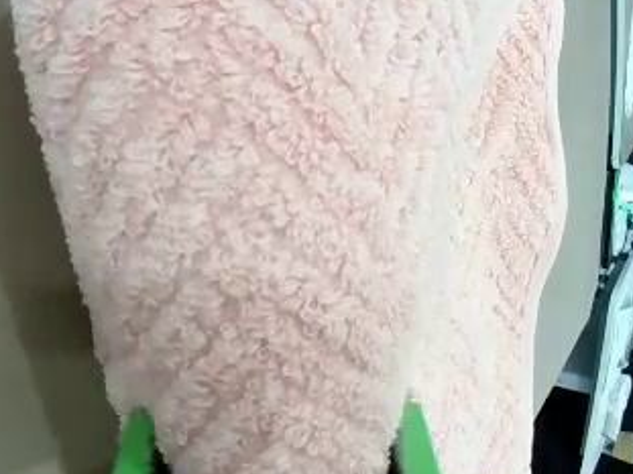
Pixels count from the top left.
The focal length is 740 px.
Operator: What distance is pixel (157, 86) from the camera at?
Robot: 10.5 centimetres.
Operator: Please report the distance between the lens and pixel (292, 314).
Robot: 11.5 centimetres.
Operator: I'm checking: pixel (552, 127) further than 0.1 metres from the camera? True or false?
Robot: True.
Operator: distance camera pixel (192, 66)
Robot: 10.5 centimetres.
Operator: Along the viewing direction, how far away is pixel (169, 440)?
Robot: 12.0 centimetres.
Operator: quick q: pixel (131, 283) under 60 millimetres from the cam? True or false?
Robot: False.
